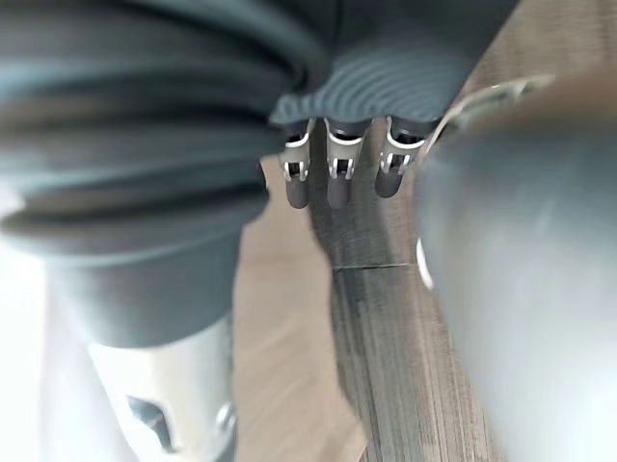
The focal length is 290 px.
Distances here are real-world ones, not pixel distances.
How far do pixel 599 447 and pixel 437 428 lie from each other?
66.6cm

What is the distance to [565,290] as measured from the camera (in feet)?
0.269

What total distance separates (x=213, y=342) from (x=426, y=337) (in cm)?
61.6

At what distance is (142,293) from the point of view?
0.060 metres

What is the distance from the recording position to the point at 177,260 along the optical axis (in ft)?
0.198

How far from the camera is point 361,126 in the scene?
0.125 m

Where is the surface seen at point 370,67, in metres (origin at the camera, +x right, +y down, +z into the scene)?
(0.017, -0.042, 0.071)

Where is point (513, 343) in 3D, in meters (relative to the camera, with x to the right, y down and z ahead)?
(0.073, 0.034, 0.099)

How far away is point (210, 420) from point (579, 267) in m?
0.109

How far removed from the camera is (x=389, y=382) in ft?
2.072

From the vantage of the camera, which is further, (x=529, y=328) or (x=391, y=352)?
(x=391, y=352)

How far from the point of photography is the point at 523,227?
0.310 ft

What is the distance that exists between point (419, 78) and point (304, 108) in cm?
3.1

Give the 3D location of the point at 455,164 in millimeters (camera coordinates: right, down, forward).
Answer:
(70, -36, 132)

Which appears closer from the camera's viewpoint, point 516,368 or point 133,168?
point 133,168

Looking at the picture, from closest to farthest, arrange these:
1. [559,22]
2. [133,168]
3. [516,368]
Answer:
[133,168]
[516,368]
[559,22]

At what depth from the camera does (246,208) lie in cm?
6.5

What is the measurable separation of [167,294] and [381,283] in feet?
1.950

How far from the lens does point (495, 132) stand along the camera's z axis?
115 mm

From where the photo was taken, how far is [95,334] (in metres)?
0.064

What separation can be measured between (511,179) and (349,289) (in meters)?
0.556

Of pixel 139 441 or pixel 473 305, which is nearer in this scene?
pixel 139 441

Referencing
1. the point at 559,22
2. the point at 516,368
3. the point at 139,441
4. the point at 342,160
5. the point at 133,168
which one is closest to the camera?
the point at 133,168
